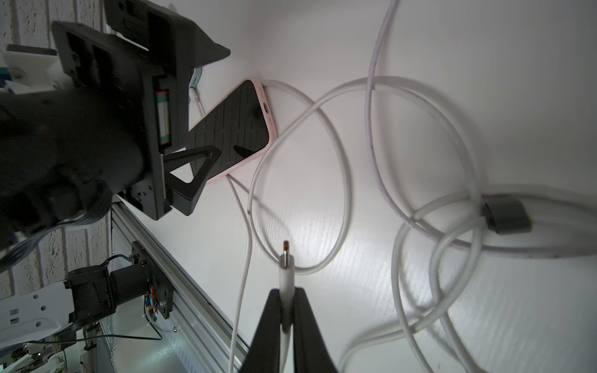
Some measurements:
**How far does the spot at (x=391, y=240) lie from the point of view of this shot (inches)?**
Approx. 6.1 in.

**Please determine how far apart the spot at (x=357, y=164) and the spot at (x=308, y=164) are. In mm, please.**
Approx. 47 mm.

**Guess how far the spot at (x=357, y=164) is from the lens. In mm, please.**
Approx. 169 mm.

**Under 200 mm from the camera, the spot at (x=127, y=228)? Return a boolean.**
False

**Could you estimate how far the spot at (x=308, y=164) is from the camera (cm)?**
Approx. 19.8 cm.

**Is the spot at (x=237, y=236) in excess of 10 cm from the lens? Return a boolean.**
True

